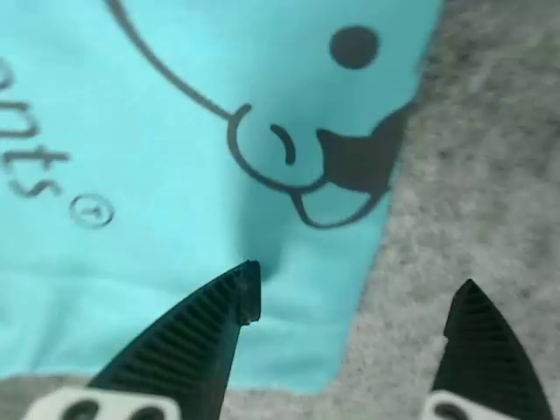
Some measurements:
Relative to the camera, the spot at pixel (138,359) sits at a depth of 0.086 m.
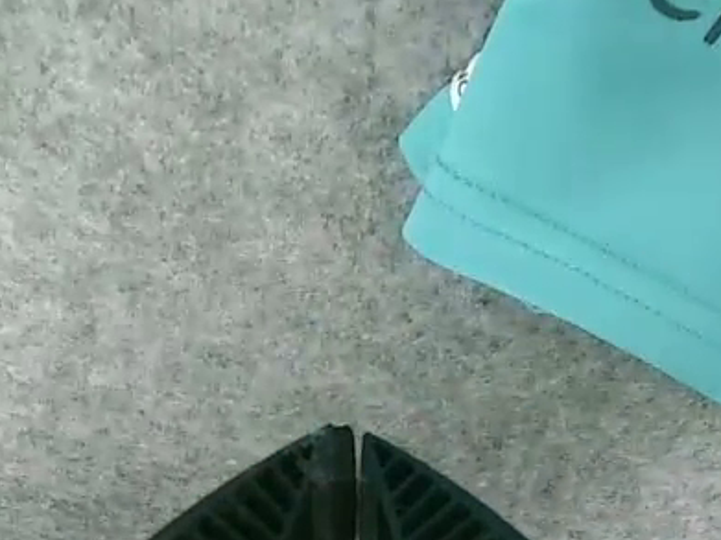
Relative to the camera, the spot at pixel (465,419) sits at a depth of 0.218 m.
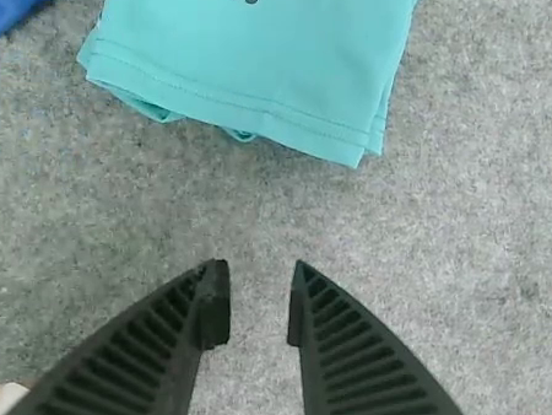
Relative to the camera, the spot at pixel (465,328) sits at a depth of 0.317 m.
